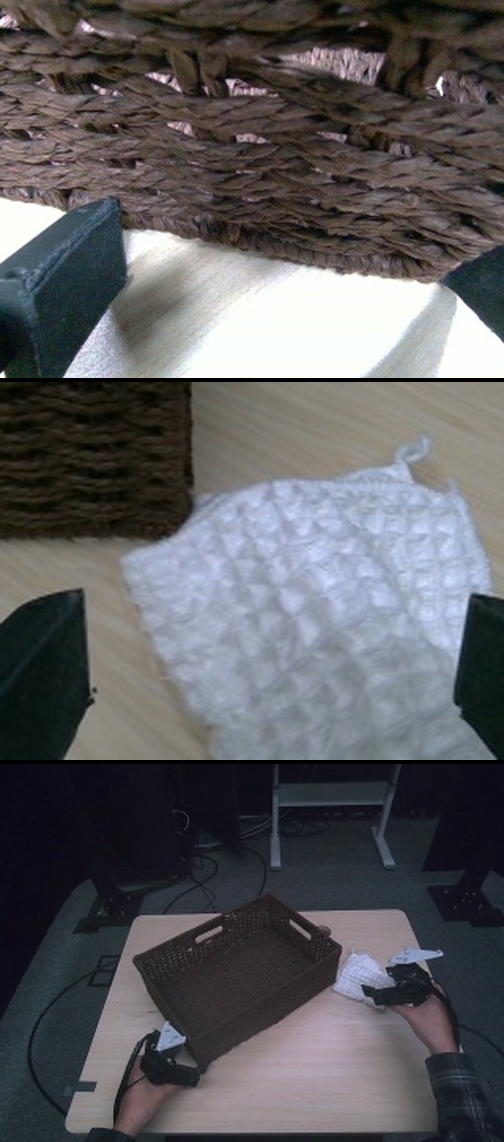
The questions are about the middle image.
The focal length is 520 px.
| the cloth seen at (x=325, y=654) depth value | 16.3 cm. |
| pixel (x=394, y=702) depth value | 15.2 cm. |
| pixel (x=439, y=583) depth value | 19.5 cm. |
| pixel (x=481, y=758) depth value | 14.3 cm. |
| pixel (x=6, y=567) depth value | 19.7 cm. |
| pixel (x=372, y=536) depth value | 19.8 cm. |
